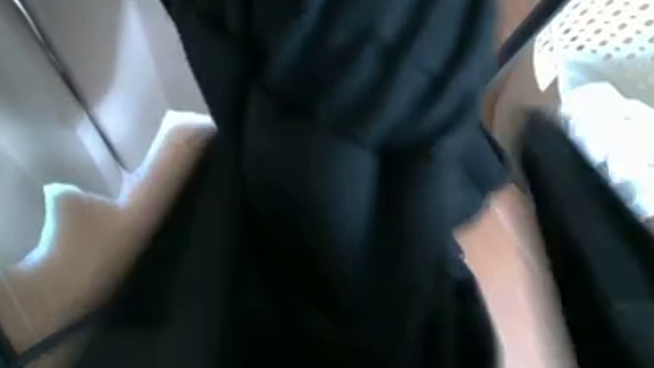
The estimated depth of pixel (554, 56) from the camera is 105.4 centimetres.
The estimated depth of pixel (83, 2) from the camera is 72.6 centimetres.
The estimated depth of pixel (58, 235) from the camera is 120.7 centimetres.
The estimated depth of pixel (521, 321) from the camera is 124.2 centimetres.
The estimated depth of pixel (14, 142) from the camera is 94.7 centimetres.
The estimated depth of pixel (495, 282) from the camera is 125.2 centimetres.
